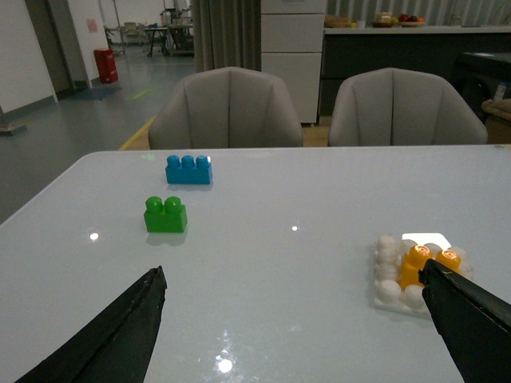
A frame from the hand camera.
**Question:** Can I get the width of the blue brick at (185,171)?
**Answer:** Around 6.2 centimeters.

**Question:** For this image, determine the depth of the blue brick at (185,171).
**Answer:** Around 68.7 centimeters.

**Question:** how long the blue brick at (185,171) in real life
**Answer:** Around 9.9 centimeters.

